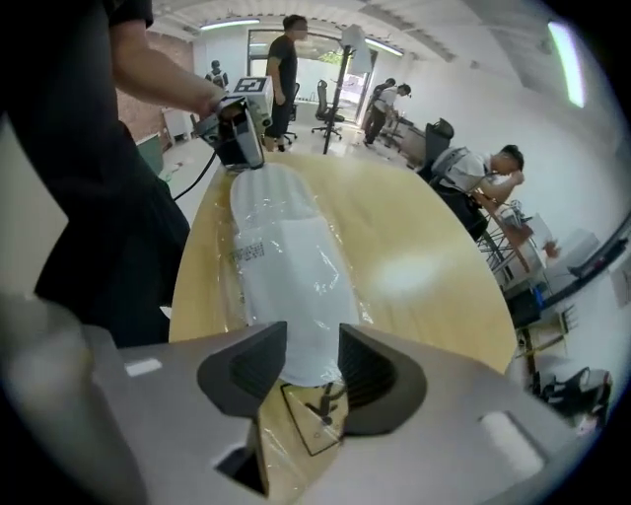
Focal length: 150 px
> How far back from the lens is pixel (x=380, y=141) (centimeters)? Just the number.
320.6
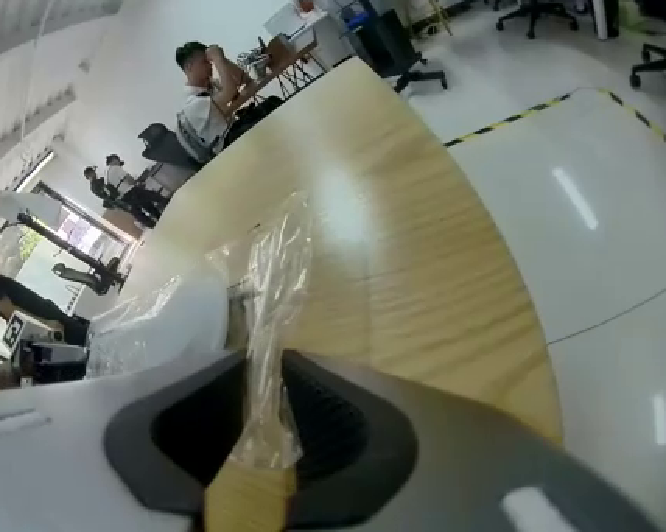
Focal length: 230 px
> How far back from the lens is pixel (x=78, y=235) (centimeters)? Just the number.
278.1
